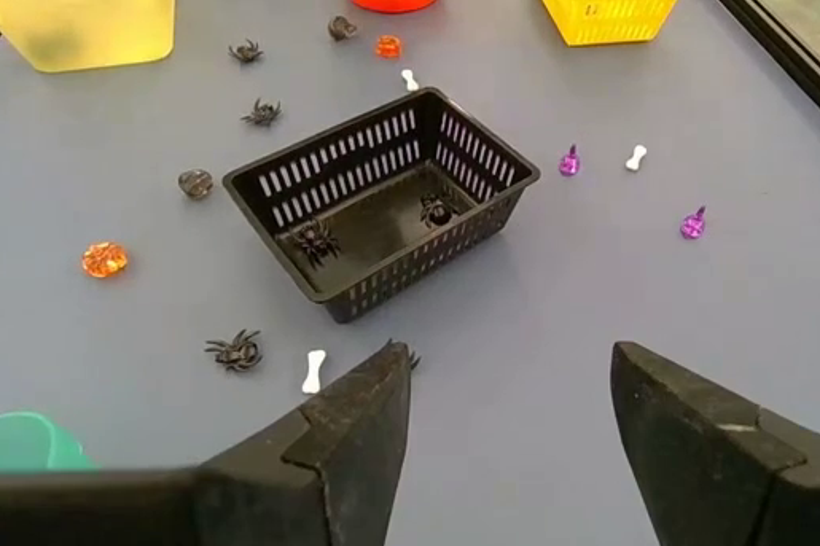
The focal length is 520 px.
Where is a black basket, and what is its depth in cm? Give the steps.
Pixel: (381, 206)
Edge pixels: (347, 121), (435, 267)
Size in pixels = sqrt((435 - 347)**2 + (267 - 121)**2) = 170 px
Actual size ~ 10.9 cm
Distance = focal length * actual size / size in pixels = 520 * 10.9 / 170 = 33.3 cm
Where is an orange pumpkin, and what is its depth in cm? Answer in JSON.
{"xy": [104, 260], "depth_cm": 31.8}
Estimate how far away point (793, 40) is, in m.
0.491
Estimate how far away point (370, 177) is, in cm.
35.8
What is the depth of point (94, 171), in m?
0.374
